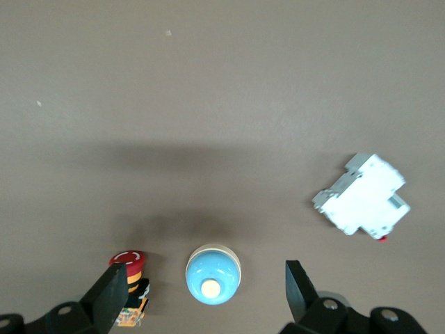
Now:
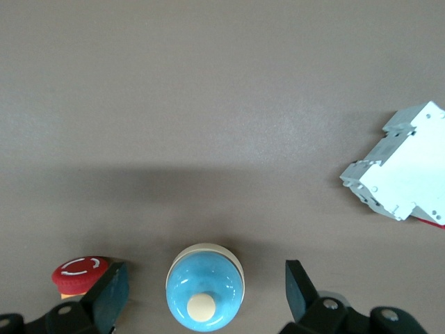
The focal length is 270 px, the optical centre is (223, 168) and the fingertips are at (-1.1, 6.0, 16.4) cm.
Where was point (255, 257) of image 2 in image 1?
[249, 254]
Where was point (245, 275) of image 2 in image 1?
[241, 266]
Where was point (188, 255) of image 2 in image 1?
[201, 252]
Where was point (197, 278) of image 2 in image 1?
[208, 269]
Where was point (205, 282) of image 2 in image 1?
[213, 272]
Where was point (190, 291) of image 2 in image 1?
[203, 278]
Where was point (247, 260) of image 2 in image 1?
[243, 256]
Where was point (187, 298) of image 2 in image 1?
[201, 282]
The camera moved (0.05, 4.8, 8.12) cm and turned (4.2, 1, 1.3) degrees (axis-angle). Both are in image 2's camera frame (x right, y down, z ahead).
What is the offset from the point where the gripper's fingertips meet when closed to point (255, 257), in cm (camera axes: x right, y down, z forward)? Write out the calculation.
In image 1: (249, 254)
Lens distortion: small
Corrected for the turn = (249, 254) rotated by (-4.2, -1, -1.3) degrees = (247, 276)
Parallax in y = 276 - 257 = 19 px
Pixels from centre = 276 - 168 = 108 px
Depth = (focal length * move down - pixels from centre * move ahead) / parallax = (270 * 4.8 - 108 * 8.12) / 19 = (1296 - 876.96) / 19 = 419.04 / 19 = 22.1 cm
Right of the camera = (x - centre x) * depth / focal length = (255 - 223) * 22.1 / 270 = 2.6 cm
Down from the camera = (y - centre y) * depth / focal length = (257 - 168) * 22.1 / 270 = 7.3 cm
From the fingertips = (right, down, depth) - fingertips = (2.6, 7.3, 22.1) - (-1.1, 6.0, 16.4) = (3.7, 1.3, 5.7) cm
Between the fingers? no
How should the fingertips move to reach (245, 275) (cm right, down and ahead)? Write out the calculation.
In image 1: (241, 266)
Lens distortion: small, but there's too little parallax to triangulate reliably
Depth: about 22.4 cm
Right of the camera = (x - centre x) * depth / focal length = (245 - 223) * 22.4 / 270 = 1.8 cm
Down from the camera = (y - centre y) * depth / focal length = (275 - 168) * 22.4 / 270 = 8.9 cm
From the fingertips = (right, down, depth) - fingertips = (1.8, 8.9, 22.4) - (-1.1, 6.0, 16.4) = (2.9, 2.9, 6.0) cm
Between the fingers? no
